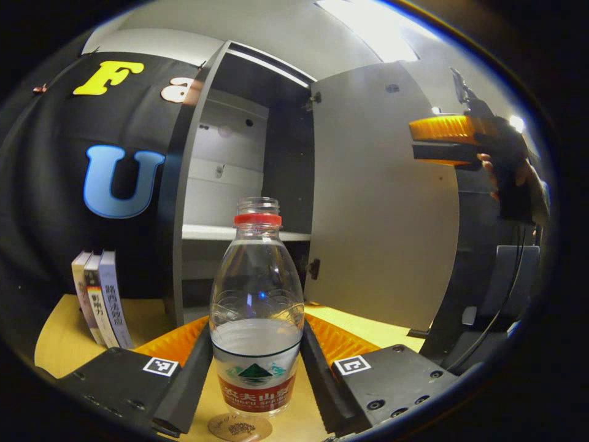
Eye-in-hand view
the point at (96, 242) camera depth (m)	0.409
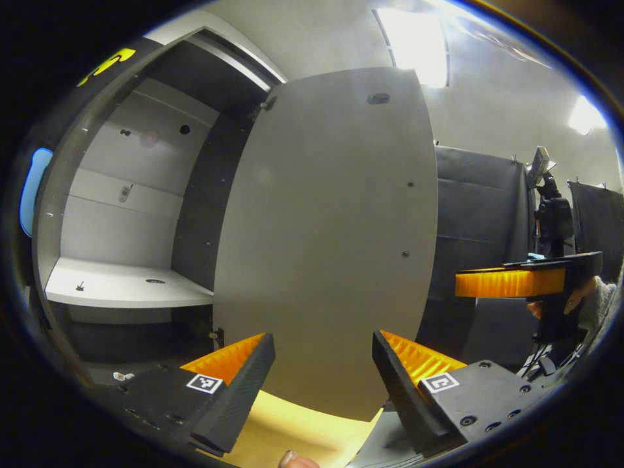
the point at (200, 207) camera depth (m)	0.464
